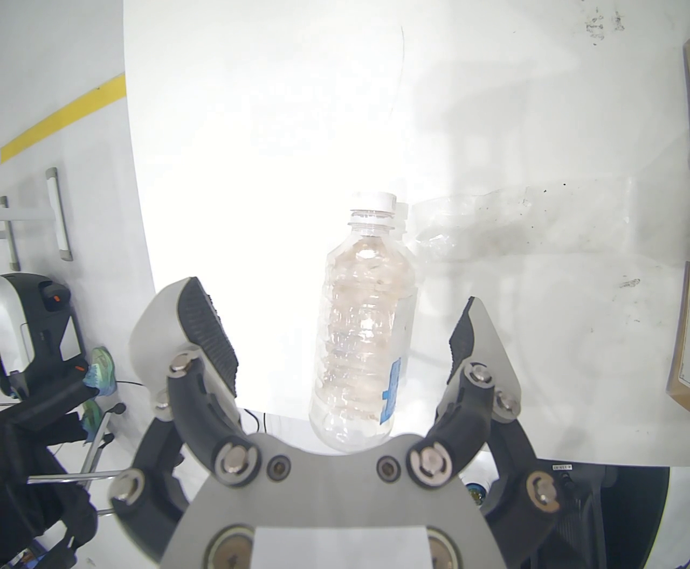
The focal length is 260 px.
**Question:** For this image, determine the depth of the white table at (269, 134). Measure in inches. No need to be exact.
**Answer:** 8

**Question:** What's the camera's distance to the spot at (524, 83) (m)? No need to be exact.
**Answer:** 0.15

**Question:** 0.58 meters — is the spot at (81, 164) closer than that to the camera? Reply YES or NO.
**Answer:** NO.

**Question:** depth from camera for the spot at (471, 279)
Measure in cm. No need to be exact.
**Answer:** 19

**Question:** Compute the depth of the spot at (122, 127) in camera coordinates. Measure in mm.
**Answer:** 1019

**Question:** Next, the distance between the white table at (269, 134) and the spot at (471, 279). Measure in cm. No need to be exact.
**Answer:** 20

